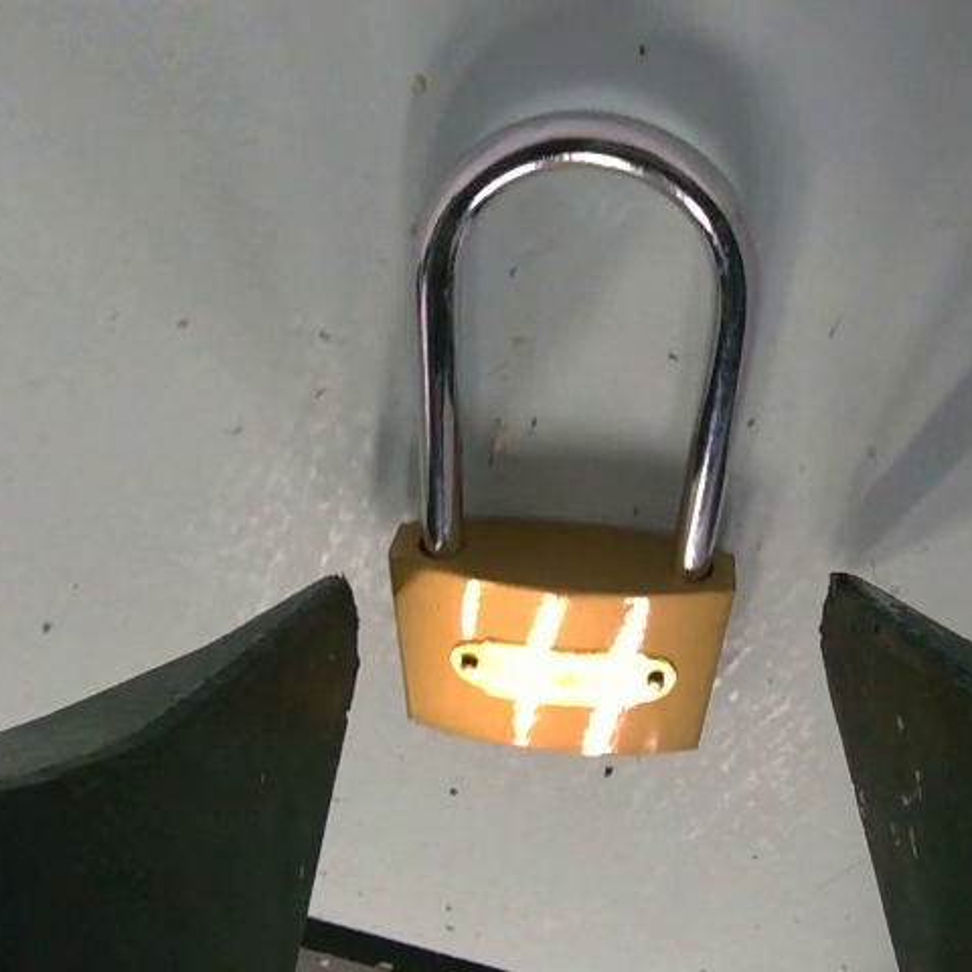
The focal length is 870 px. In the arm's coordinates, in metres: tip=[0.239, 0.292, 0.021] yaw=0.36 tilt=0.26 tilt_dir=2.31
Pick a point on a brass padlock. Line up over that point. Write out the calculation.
Brass padlock: at (557, 616)
Going straight down, the gripper lands at: (589, 589)
Error right in the image ≈ -0.005 m
Error up in the image ≈ 0.002 m
Image right, in the arm's axes = (cos(yaw), sin(yaw)) = (cos(0.36), sin(0.36)) = (0.936, 0.352)
Image up, in the arm's axes = (-sin(yaw), cos(yaw)) = (-0.352, 0.936)
Move = error right * image right + error up * image up = -0.005 * (0.936, 0.352) + 0.002 * (-0.352, 0.936) = (-0.005, 0.000) m
Goal = tip + move = (0.239, 0.292) + (-0.005, 0.000) = (0.234, 0.292) m
Distance to move = sqrt((-0.005)^2 + 0.000^2) = 0.005 m
Lined up already (within 0.02 m)? 0.005 < 0.02, so yes
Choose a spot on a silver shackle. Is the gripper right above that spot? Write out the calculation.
Silver shackle: at (576, 140)
Going straight down, the gripper lands at: (589, 589)
Error right in the image ≈ -0.002 m
Error up in the image ≈ 0.074 m
Image right, in the arm's axes = (cos(yaw), sin(yaw)) = (cos(0.36), sin(0.36)) = (0.936, 0.352)
Image up, in the arm's axes = (-sin(yaw), cos(yaw)) = (-0.352, 0.936)
Move = error right * image right + error up * image up = -0.002 * (0.936, 0.352) + 0.074 * (-0.352, 0.936) = (-0.028, 0.069) m
Goal = tip + move = (0.239, 0.292) + (-0.028, 0.069) = (0.211, 0.361) m
Distance to move = sqrt((-0.028)^2 + 0.069^2) = 0.074 m
Lined up (within 0.02 m)? 0.074 >= 0.02, so no
